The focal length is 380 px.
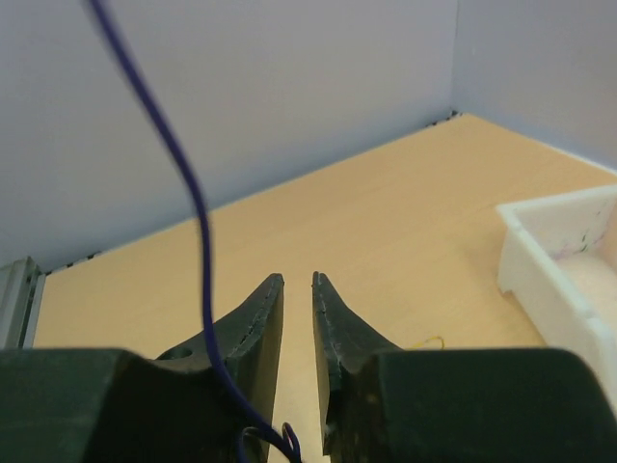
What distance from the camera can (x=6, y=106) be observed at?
0.435 m

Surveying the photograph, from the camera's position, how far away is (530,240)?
0.985 ft

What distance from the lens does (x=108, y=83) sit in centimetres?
46.3

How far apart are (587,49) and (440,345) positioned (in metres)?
0.404

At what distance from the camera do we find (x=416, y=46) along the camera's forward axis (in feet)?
1.994

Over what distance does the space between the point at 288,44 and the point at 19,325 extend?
0.493 meters

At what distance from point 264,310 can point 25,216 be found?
0.547m

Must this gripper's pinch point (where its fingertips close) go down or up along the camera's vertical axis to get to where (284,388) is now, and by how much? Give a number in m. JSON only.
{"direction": "down", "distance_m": 0.113}

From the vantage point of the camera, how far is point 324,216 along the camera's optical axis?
50.1 cm

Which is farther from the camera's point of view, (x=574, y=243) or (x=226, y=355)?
(x=574, y=243)

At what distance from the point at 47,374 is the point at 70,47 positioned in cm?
52.1

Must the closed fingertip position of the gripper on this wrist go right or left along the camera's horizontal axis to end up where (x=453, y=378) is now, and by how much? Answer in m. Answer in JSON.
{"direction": "right", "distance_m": 0.017}

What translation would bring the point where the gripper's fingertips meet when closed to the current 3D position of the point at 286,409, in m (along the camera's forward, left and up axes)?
(0.162, 0.014, -0.124)

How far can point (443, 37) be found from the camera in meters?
0.619

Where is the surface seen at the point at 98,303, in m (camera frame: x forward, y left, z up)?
(0.449, 0.252, -0.082)

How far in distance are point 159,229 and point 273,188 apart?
188mm

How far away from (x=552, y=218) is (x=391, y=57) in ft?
1.257

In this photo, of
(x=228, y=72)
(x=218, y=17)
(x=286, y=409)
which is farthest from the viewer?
(x=228, y=72)

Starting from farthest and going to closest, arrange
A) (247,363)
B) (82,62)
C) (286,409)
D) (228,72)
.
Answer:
(228,72) → (82,62) → (286,409) → (247,363)

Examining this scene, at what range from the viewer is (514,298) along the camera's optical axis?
35.4cm

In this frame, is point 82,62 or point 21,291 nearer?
point 82,62

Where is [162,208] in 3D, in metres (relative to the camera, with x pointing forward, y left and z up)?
(0.575, 0.224, 0.038)

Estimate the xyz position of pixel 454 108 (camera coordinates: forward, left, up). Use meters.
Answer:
(0.696, -0.265, 0.231)

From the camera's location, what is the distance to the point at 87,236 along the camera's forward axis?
0.552m

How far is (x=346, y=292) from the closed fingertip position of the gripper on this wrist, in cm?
25.3

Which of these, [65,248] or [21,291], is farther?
[65,248]

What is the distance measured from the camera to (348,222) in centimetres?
48.4
